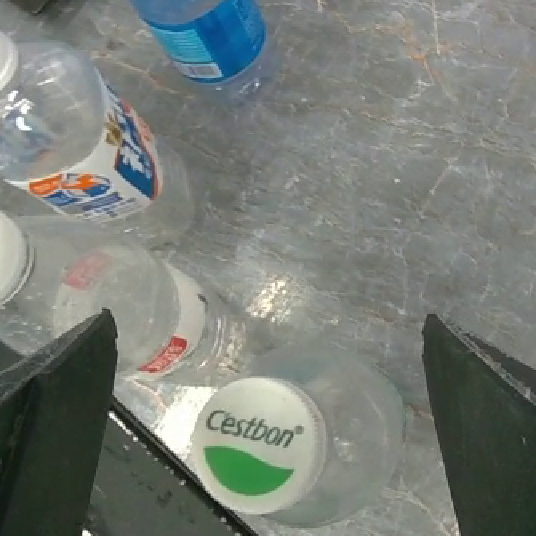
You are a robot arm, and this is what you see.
I'd like the distance from the camera to the cap at [260, 429]. Tell me briefly.
Answer: Looking through the camera, the cap at [260, 429] is about 14.7 centimeters away.
Width of the cap at [260, 429] please. Tell me briefly.
Answer: To grasp the cap at [260, 429], the gripper must open about 3.2 centimeters.
depth of the blue-white label at [210, 48]
Tell me briefly.
Answer: The blue-white label at [210, 48] sits 35.6 centimeters from the camera.
